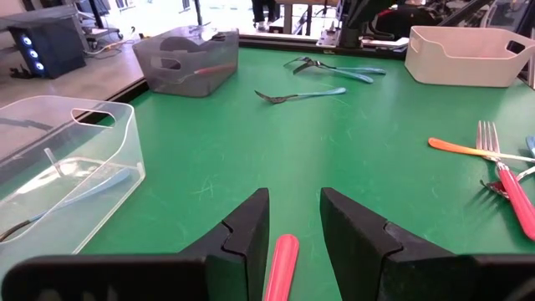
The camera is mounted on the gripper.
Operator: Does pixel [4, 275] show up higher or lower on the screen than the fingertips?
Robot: lower
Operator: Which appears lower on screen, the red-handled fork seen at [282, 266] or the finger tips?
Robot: the red-handled fork seen at [282, 266]
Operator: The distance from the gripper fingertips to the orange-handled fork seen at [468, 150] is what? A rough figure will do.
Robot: ~347 mm
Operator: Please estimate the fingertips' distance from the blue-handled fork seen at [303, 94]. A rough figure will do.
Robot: ~406 mm
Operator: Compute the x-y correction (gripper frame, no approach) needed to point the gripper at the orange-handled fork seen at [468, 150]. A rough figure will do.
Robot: 248 mm to the right and 61 mm down
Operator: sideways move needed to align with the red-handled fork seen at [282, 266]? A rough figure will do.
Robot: 1 mm to the left
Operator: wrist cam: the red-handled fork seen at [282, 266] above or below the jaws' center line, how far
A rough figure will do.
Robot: 104 mm down
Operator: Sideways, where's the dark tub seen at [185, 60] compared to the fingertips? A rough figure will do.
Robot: 151 mm to the left
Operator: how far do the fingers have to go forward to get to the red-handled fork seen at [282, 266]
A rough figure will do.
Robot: ~77 mm
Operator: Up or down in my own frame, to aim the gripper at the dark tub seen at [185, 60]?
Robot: up
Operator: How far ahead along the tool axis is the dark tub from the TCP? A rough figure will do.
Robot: ~375 mm
